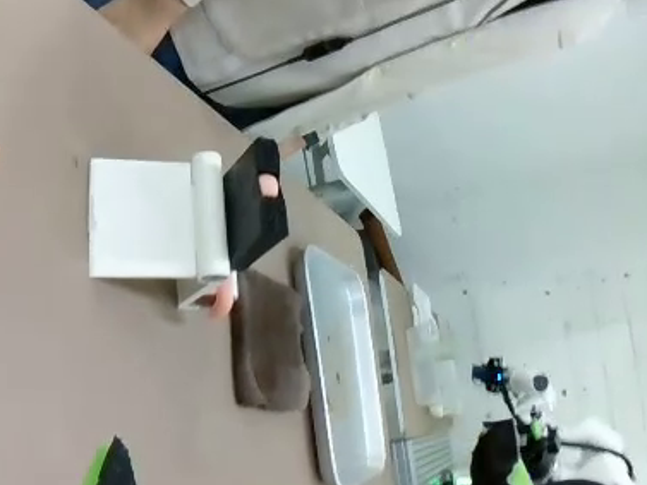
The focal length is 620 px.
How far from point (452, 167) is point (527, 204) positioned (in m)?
0.57

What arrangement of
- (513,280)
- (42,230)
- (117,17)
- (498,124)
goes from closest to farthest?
(42,230) → (117,17) → (498,124) → (513,280)

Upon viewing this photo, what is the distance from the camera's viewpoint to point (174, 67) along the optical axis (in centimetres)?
79.6

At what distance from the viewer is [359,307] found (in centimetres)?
112.5

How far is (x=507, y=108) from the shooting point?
3.31m

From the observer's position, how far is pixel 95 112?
0.51 m

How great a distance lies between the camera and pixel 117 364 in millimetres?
465

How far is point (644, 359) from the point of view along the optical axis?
3450mm

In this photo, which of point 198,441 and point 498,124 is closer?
point 198,441

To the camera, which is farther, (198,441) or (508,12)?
(508,12)

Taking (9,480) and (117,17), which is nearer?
(9,480)

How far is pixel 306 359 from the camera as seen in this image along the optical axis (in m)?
0.83

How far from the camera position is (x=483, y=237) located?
4026mm

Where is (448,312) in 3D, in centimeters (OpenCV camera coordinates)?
(82.1, 45.4, 399.9)

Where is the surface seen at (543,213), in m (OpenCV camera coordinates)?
(1.435, -0.190, 3.902)

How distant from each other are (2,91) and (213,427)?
36.8cm

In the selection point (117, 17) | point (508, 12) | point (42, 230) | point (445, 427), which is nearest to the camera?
point (42, 230)

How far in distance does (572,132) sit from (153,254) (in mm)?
3528

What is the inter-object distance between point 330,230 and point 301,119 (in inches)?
10.60

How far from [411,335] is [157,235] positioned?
2.05m

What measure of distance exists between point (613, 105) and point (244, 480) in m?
3.30

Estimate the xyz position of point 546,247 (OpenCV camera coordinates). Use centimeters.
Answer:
(144.0, 3.0, 385.1)

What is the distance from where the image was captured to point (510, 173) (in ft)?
13.11
